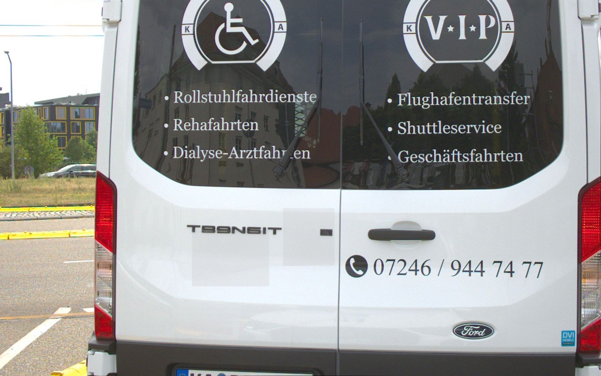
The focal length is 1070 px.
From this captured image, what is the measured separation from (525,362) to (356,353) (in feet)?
1.93

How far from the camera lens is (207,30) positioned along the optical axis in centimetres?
409

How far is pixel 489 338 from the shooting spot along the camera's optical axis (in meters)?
3.74

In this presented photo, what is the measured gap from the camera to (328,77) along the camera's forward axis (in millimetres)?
3861

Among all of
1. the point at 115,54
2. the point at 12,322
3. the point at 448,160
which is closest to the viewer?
the point at 448,160

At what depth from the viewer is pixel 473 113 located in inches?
149

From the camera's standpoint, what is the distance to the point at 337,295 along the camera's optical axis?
3.83 meters

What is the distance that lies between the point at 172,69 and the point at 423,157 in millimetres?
981

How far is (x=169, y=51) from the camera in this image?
3.91 metres

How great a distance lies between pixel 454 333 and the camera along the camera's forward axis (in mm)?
3716

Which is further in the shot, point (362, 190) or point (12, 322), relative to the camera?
point (12, 322)

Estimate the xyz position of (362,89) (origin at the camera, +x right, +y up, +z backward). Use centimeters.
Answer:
(23, 33, -382)

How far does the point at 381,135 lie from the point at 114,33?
109cm

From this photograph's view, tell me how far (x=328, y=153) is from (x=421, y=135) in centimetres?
34

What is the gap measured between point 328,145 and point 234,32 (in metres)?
0.54

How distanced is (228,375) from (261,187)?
0.68m

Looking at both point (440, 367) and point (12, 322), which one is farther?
point (12, 322)

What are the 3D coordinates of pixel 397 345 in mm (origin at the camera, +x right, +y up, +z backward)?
(350, -568, -3797)

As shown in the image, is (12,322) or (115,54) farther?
(12,322)

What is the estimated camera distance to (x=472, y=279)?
3.81m

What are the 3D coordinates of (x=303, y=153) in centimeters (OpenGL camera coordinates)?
(2, 11, -388)

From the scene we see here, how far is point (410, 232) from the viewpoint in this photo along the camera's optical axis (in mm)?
3767

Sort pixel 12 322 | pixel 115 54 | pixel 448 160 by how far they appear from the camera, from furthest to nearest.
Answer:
1. pixel 12 322
2. pixel 115 54
3. pixel 448 160
